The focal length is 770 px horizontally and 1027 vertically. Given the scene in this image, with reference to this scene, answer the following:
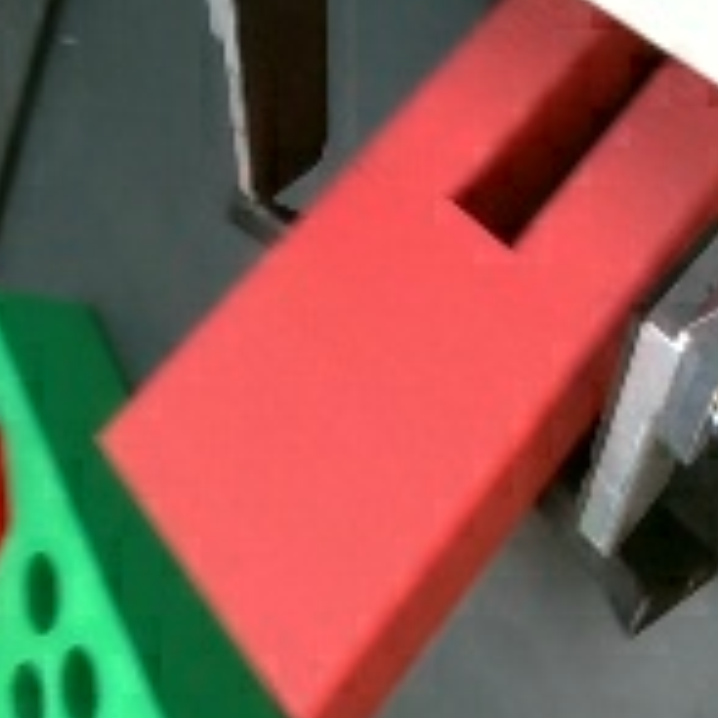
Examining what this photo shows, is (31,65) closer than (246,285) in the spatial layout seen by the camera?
No

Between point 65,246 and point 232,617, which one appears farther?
point 65,246

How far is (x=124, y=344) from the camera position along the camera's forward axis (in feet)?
1.077

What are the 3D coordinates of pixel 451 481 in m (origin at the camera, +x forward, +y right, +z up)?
(0.133, 0.016, -0.016)

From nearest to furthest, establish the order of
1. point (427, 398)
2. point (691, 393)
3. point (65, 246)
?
point (691, 393), point (427, 398), point (65, 246)

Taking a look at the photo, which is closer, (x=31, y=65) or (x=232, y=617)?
(x=232, y=617)

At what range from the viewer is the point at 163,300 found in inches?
12.42

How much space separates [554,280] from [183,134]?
0.677 feet

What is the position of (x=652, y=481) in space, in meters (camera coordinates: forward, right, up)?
(0.132, 0.052, -0.016)

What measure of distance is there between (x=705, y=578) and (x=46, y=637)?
0.218 meters

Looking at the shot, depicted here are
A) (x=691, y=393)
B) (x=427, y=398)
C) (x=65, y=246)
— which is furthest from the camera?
(x=65, y=246)

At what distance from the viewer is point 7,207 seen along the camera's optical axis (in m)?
0.382

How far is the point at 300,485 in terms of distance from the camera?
0.137m

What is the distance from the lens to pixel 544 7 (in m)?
0.182

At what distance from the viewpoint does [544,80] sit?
6.74 inches

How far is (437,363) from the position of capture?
0.471 ft

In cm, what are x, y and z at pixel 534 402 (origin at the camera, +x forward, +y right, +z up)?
(13.7, 3.2, -0.6)

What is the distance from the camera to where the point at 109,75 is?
34.3cm

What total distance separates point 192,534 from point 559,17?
119 millimetres

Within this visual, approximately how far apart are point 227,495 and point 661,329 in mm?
77

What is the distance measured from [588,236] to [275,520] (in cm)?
7.3

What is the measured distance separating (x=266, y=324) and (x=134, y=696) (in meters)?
0.132

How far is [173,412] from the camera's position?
0.490 feet
